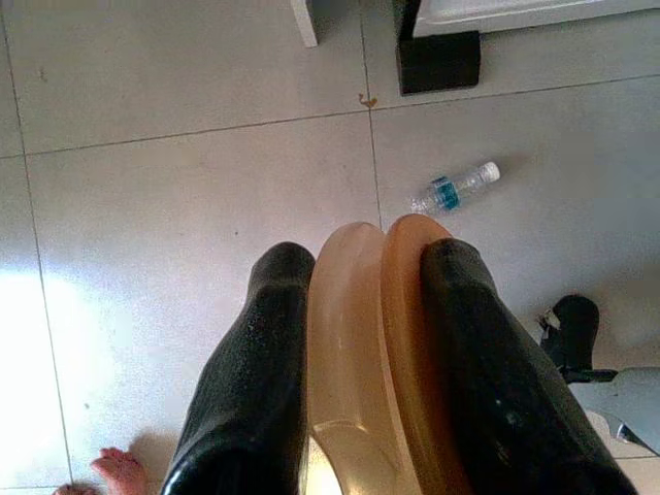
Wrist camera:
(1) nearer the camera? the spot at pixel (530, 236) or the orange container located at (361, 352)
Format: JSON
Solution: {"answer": "orange container located at (361, 352)"}
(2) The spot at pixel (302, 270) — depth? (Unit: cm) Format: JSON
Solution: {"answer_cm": 8.4}
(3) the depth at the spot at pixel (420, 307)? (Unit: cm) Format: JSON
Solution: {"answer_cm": 7.8}
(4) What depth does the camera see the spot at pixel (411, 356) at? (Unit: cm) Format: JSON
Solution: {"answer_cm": 7.0}
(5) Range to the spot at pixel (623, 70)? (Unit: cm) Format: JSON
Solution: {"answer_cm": 61.0}
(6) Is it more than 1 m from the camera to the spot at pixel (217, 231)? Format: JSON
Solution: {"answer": false}
